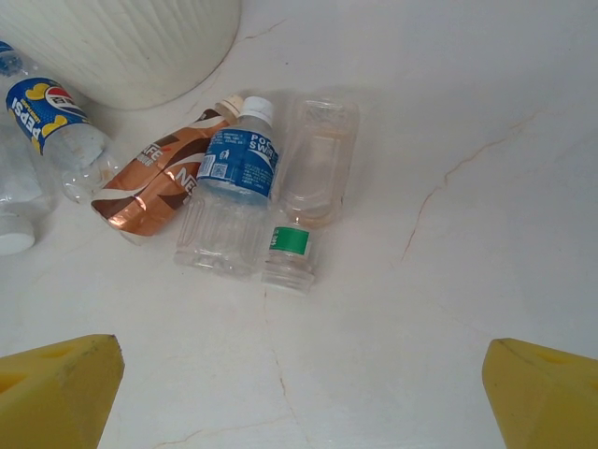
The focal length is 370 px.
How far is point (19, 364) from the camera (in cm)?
7.4
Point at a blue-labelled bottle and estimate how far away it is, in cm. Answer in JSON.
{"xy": [220, 240], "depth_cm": 32.6}
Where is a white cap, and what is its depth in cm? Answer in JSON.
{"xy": [17, 238], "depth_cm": 34.9}
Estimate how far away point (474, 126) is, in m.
0.335
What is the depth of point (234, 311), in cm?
32.4
